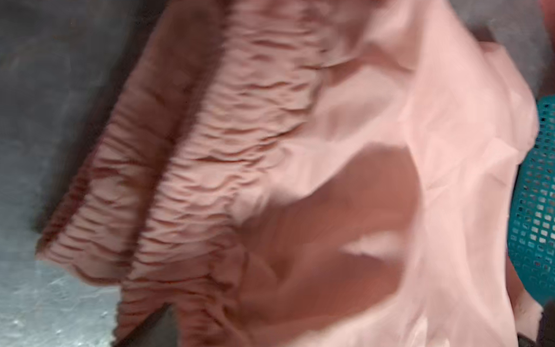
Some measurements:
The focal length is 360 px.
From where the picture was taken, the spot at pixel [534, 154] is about 50.2cm away.
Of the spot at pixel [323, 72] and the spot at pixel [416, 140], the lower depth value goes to the spot at pixel [323, 72].
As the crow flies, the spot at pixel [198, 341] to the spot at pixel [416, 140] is 15.8cm.
